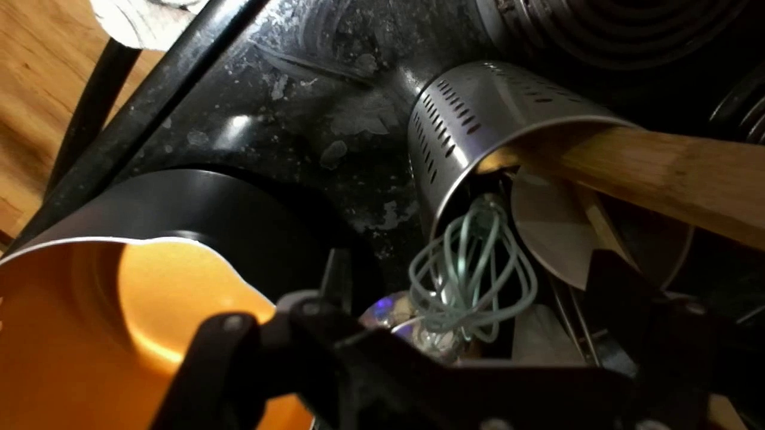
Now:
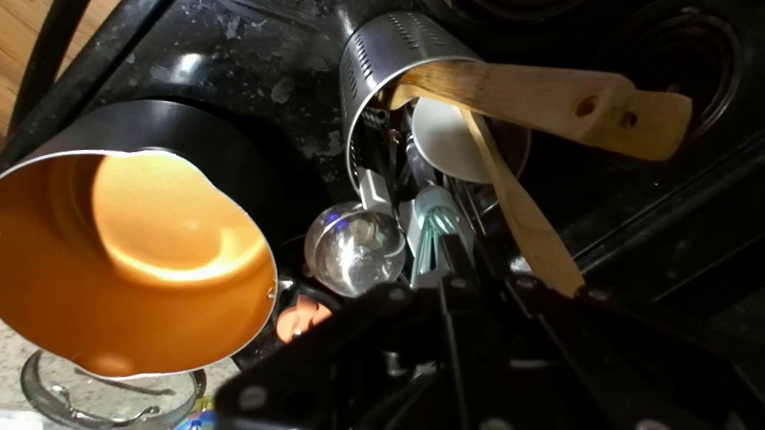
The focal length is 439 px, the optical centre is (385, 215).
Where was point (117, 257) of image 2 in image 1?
[141, 342]
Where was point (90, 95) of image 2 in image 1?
[122, 163]
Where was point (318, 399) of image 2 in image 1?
on the gripper
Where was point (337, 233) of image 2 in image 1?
hidden
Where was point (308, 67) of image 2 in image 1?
[363, 129]
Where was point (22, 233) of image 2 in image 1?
[31, 321]
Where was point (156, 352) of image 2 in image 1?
out of view
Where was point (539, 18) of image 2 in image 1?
[643, 69]
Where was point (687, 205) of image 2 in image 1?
out of view
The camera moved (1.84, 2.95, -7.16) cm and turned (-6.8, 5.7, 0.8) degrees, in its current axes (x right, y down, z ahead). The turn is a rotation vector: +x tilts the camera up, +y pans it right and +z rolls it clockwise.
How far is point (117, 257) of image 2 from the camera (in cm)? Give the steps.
Same point in image 1: (141, 342)
Lens distortion: small
With the camera's turn undone = (141, 342) rotated by (6.8, -5.7, -0.8) degrees = (90, 297)
Disparity in y = 297 − 257 = 40 px
Pixels from centre = 297 − 215 = 82 px
Depth = (focal length × move down − pixels from centre × move ahead) ÷ disparity = (439 × 2.95 − 82 × (-7.16)) ÷ 40 = (1295.05 − (-587.12)) ÷ 40 = 1882.17 ÷ 40 = 47.1 cm
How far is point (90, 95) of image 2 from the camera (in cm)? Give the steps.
Same point in image 1: (122, 163)
Lens distortion: small
With the camera's turn undone = (122, 163) rotated by (6.8, -5.7, -0.8) degrees = (51, 108)
Disparity in x = 51 − 90 = -39 px
Pixels from centre = 51 − 385 = -334 px
Depth = (focal length × move right − pixels from centre × move ahead) ÷ disparity = (439 × 1.84 − (-334) × (-7.16)) ÷ (-39) = (807.76 − 2391.44) ÷ (-39) = -1583.68 ÷ (-39) = 40.6 cm
